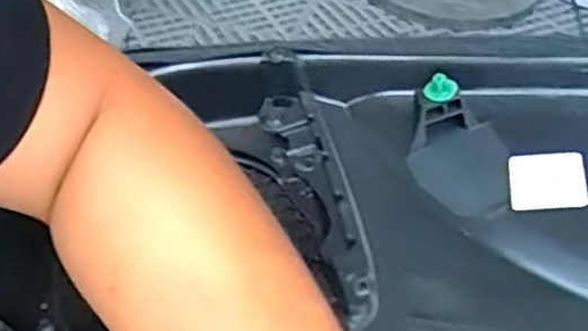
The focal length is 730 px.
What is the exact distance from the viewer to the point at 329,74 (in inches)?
19.49

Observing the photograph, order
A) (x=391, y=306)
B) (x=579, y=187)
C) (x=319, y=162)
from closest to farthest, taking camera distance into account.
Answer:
(x=391, y=306), (x=579, y=187), (x=319, y=162)

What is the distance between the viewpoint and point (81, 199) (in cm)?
30.7

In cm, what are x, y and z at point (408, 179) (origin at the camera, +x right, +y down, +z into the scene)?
(6.8, 0.8, 44.5)

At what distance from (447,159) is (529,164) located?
47 mm

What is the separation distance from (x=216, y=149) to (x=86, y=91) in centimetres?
6.6

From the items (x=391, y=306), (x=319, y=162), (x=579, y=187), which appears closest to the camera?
(x=391, y=306)

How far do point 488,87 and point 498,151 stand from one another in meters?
0.049

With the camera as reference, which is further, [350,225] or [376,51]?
[376,51]

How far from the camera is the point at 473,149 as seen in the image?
1.444ft

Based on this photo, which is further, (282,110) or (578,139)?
(282,110)

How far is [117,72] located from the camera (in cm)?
34.1

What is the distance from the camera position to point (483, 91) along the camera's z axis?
0.458 m

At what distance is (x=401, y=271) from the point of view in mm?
382

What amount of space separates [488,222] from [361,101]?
0.125 meters

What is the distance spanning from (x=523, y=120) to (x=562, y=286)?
0.364ft

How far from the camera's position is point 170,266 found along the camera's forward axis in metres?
0.282

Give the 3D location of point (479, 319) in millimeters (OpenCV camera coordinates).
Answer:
(86, 72, 354)

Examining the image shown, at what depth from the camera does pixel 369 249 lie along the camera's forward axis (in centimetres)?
39.2

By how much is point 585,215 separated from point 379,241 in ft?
0.348

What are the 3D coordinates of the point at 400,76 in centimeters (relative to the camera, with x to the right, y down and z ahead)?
(6.8, -5.7, 47.5)

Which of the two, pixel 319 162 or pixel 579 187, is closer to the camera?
pixel 579 187

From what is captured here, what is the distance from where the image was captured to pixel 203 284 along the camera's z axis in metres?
0.274
